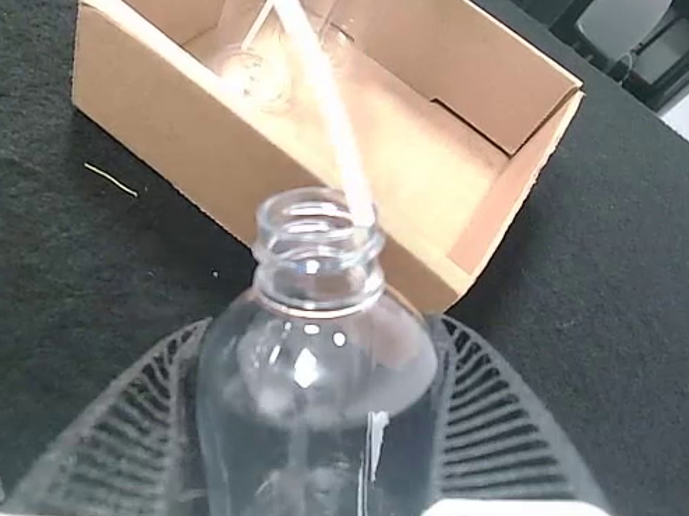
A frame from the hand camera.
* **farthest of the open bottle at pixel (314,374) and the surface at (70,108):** The surface at (70,108).
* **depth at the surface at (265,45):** 273 mm.
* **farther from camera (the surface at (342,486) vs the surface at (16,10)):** The surface at (16,10).
